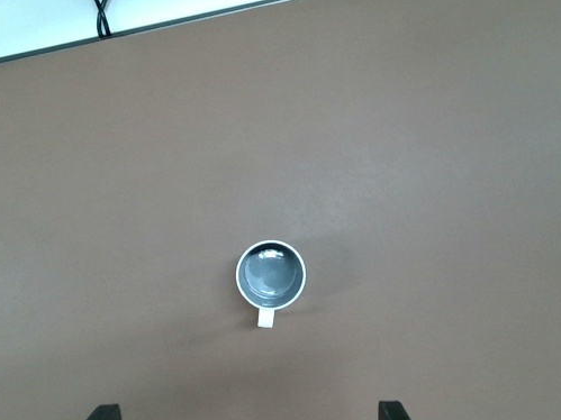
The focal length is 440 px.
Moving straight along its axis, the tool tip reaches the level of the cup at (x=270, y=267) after 0.41 m.
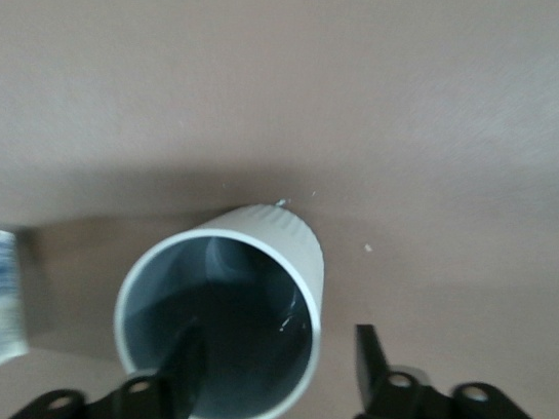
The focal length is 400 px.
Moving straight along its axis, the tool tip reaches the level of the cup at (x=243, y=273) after 0.07 m.
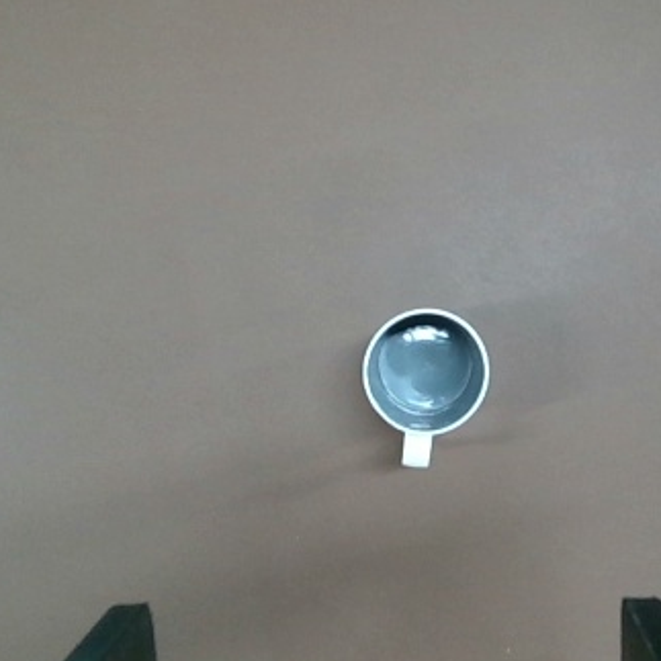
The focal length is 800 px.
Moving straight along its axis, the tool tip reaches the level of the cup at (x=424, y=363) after 0.42 m.
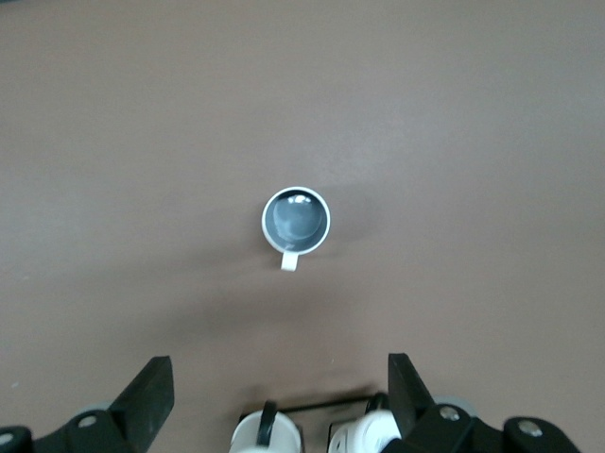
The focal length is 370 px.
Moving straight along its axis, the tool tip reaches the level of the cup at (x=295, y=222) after 0.35 m.
